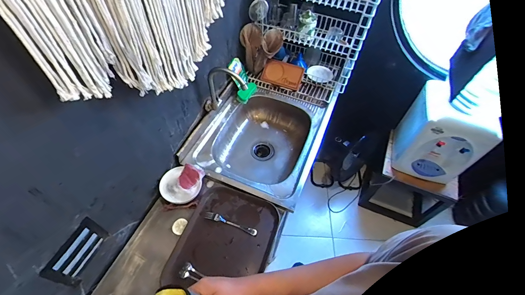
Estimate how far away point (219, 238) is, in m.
0.887
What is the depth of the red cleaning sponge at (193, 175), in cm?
97.7
